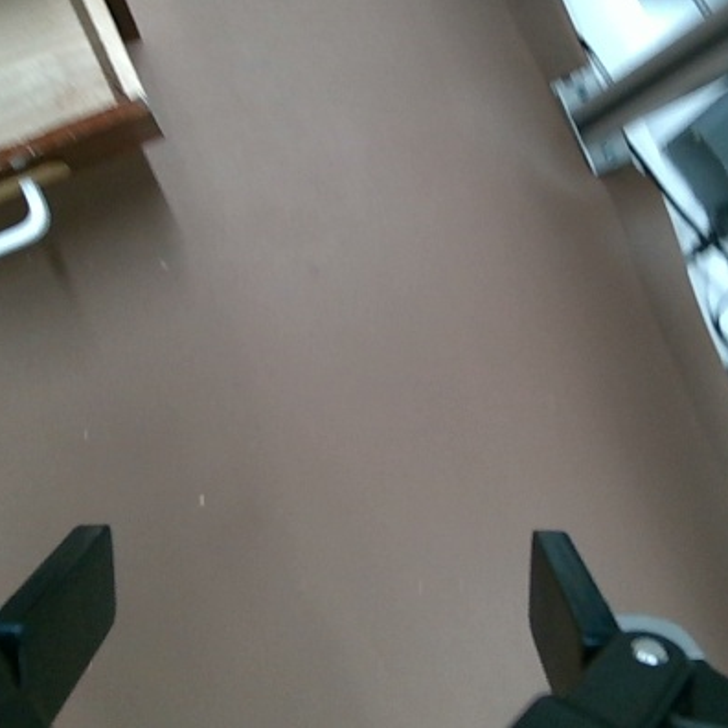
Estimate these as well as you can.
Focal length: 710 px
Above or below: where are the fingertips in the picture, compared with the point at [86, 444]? The fingertips appear below the point at [86, 444] in the picture.
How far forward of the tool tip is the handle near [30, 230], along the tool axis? About 281 mm along the axis.
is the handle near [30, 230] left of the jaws yes
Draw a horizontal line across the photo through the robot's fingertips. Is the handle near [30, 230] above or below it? In the photo, the handle near [30, 230] is above the robot's fingertips.
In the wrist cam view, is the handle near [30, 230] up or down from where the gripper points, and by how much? A correction of 64 mm up.
